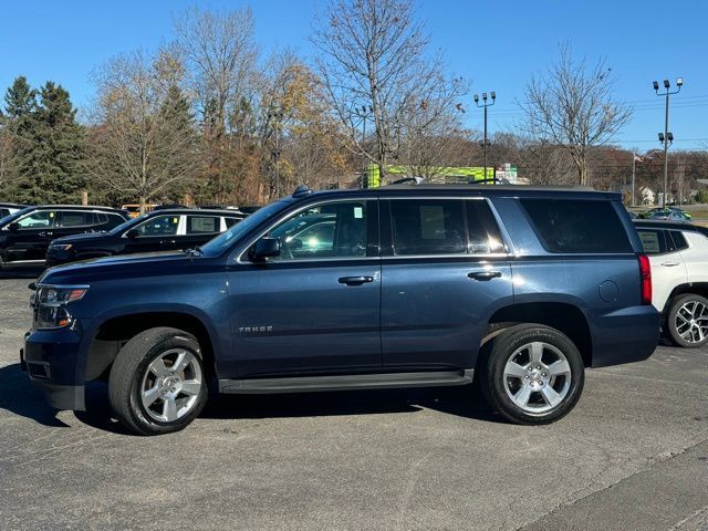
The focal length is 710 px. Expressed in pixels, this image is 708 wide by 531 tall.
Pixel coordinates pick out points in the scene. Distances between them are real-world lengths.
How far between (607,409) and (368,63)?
43.3 ft

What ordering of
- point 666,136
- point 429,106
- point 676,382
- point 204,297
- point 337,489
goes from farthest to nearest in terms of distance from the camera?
point 666,136, point 429,106, point 676,382, point 204,297, point 337,489

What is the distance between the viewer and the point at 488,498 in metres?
4.28

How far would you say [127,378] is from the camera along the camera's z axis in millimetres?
5199

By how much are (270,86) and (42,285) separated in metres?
47.1

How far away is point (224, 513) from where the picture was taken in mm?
4047

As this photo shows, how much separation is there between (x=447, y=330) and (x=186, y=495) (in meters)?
2.30

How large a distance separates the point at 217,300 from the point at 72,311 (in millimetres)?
1042

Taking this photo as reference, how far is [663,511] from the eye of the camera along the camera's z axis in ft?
13.4

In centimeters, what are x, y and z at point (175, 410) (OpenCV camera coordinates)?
(-136, 110, 539)

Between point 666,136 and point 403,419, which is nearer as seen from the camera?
point 403,419

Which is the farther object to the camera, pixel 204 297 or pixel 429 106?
pixel 429 106

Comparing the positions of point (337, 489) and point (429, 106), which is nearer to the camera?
point (337, 489)

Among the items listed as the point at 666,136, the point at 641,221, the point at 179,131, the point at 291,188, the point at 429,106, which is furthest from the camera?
the point at 291,188

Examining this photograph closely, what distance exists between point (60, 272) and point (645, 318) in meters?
4.66

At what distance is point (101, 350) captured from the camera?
17.9 feet

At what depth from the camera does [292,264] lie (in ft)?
17.8

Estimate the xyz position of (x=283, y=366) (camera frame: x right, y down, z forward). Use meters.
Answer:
(-0.53, 0.77, 5.38)

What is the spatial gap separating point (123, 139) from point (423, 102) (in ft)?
60.1

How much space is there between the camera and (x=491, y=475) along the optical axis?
465cm

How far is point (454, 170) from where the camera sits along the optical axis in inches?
1058

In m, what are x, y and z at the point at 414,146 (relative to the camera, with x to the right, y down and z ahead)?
(1.70, -3.35, 20.05)

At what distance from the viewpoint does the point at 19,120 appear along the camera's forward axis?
51188 mm
